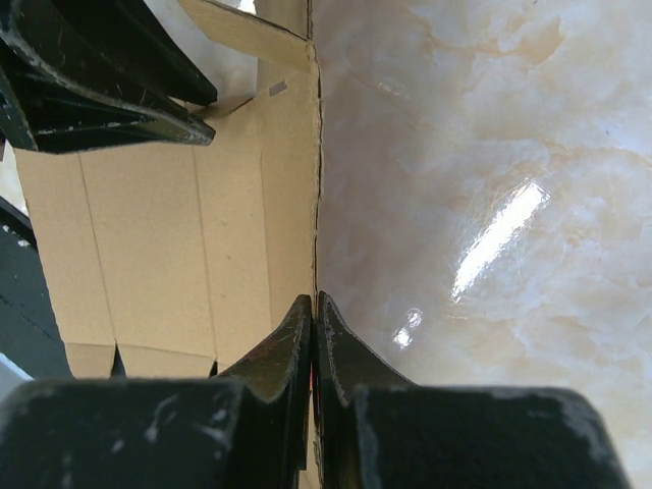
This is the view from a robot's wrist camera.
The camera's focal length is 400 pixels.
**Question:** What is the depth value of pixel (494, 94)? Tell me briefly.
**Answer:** 7.8 in, roughly.

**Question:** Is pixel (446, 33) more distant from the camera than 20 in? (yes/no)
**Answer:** No

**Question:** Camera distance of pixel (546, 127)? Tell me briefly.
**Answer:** Around 7.8 in.

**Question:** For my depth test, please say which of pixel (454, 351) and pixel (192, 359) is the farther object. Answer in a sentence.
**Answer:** It would be pixel (192, 359).

